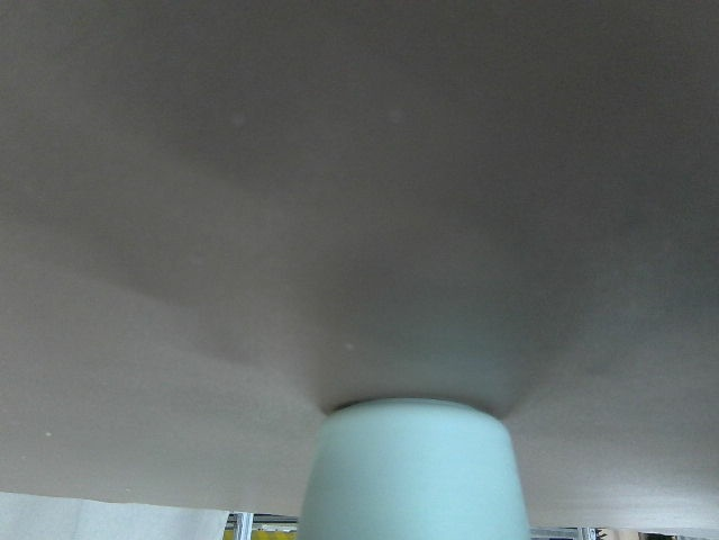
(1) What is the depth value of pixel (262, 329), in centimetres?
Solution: 10.4 centimetres
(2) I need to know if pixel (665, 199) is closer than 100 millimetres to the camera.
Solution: Yes
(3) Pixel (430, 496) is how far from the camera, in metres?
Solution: 0.125 metres
